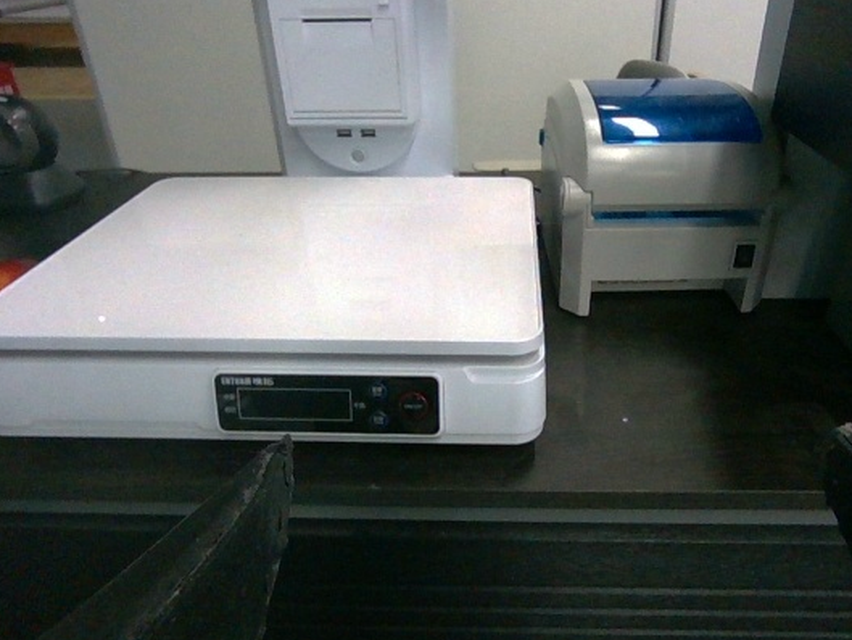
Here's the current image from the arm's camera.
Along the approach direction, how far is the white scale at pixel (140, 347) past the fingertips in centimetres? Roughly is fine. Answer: 24
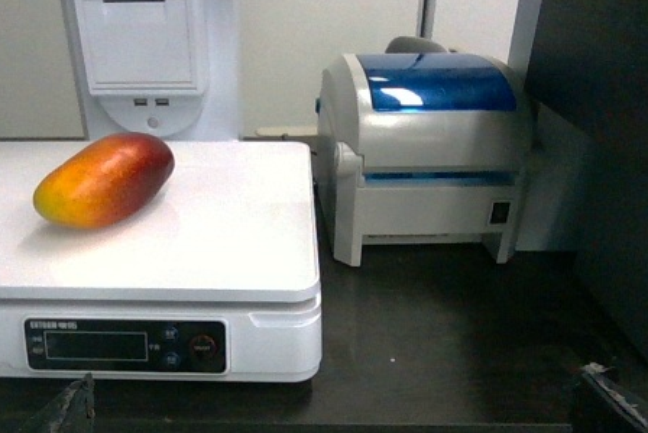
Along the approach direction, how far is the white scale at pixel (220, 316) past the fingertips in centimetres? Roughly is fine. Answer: 24
